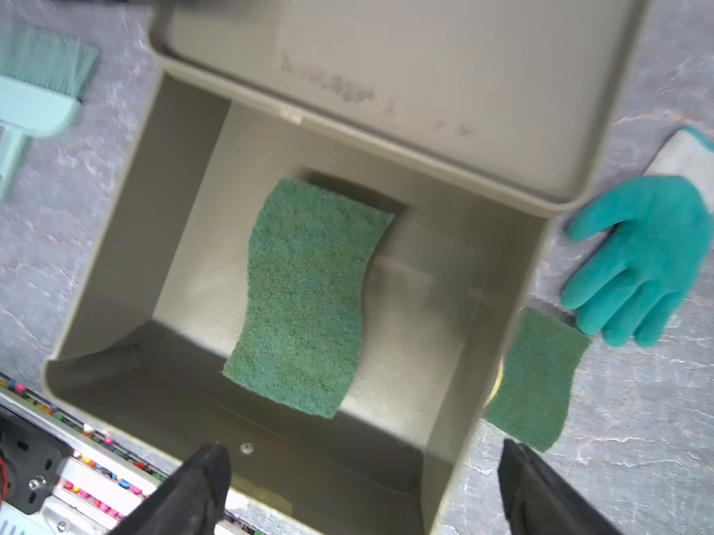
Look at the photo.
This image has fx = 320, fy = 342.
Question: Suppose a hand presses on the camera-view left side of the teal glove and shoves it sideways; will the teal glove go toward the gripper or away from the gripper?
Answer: away from the gripper

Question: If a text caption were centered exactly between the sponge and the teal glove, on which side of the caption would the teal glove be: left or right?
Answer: right

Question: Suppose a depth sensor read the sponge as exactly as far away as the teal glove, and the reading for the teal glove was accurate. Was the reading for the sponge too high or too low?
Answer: too high

